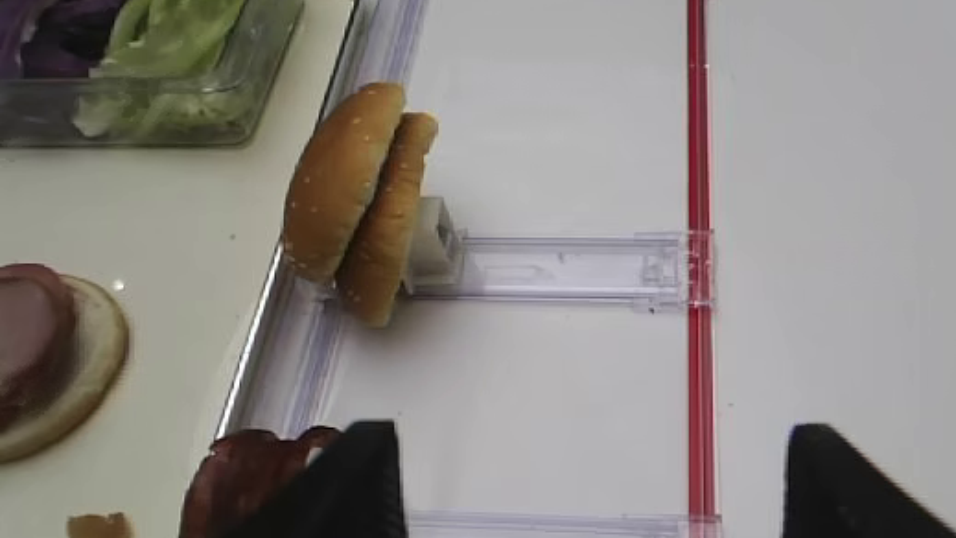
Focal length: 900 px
What depth does the camera see the tray at (170, 225) at (centimeters)? Round it. Leave out the unit. 43
Does the tray at (170, 225) lie left or right of the jaws? left
